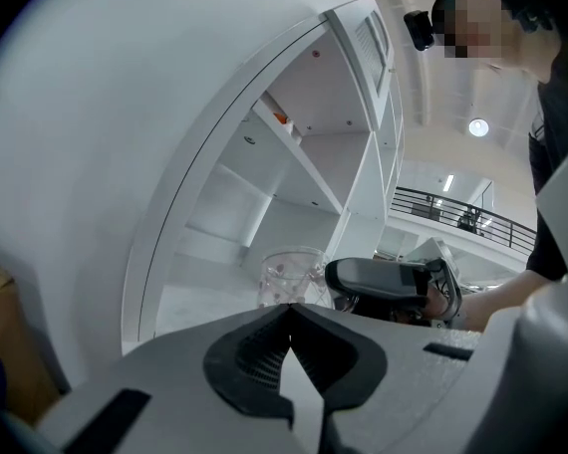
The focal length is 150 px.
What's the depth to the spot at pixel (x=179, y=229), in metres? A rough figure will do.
0.10
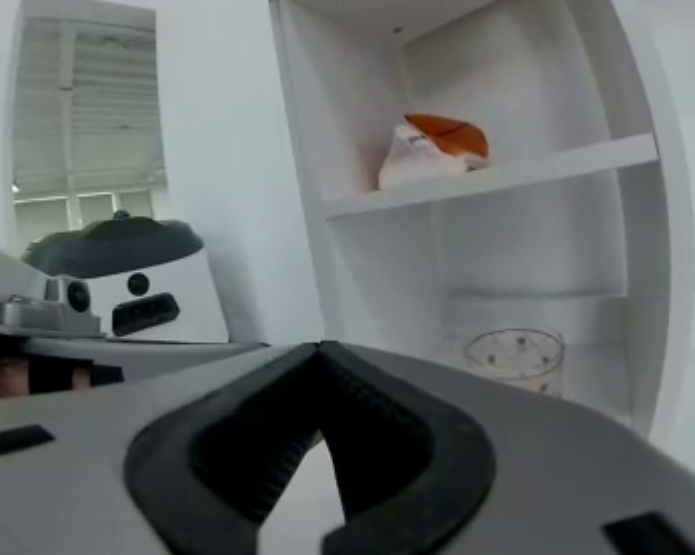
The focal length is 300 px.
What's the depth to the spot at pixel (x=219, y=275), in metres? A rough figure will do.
1.11
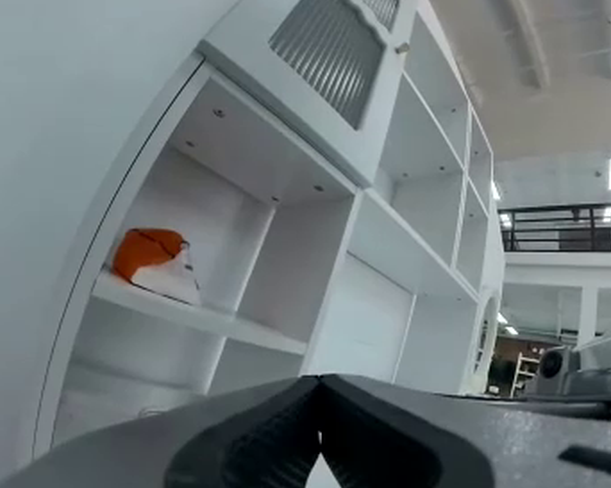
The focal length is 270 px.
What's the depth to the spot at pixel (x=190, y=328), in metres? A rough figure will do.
0.48
